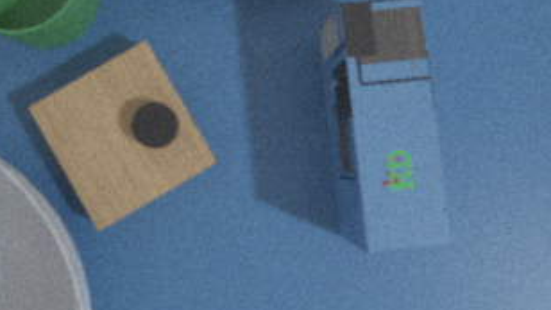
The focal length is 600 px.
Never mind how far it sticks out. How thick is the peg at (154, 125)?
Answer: 2.6 centimeters
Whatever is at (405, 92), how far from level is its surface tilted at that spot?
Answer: 0°
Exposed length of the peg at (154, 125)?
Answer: 1.2 centimeters
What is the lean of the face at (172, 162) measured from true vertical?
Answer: 90°
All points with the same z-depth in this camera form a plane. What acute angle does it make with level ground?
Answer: 4°
